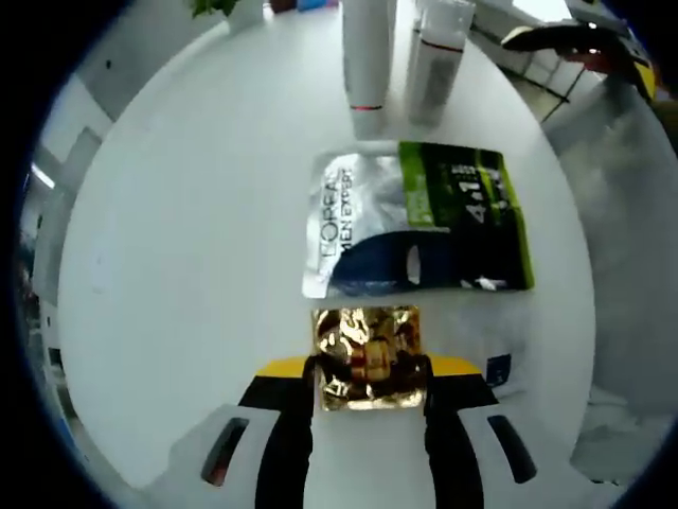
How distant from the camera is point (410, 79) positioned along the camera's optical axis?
0.412 ft

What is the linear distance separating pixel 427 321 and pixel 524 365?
8.7 centimetres

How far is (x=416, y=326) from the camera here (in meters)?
0.121

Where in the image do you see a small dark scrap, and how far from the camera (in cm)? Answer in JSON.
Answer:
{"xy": [498, 369], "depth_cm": 11.6}

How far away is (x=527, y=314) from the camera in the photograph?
4.90 inches

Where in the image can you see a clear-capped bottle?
(434, 58)

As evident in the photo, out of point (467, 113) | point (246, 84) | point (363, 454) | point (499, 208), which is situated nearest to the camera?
point (363, 454)

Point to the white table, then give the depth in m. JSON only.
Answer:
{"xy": [180, 265], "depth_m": 0.140}

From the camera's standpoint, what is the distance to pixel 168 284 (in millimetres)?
136

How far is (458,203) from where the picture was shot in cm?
14.0

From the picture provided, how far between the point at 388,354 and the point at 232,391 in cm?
11.0

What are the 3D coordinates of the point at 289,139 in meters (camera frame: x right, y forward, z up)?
(-0.060, 0.163, 0.102)

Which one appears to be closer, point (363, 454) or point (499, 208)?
point (363, 454)

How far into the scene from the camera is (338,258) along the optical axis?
13.4 centimetres

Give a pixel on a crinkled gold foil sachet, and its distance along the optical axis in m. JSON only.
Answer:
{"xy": [367, 355], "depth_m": 0.119}

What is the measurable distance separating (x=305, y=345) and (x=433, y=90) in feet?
0.636

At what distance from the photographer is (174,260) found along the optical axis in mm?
141

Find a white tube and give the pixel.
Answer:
(367, 53)

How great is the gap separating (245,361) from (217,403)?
48 mm

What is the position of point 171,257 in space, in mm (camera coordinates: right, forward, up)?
(-162, 142, 3)

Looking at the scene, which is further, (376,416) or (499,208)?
(499,208)

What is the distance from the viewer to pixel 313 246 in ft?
0.453
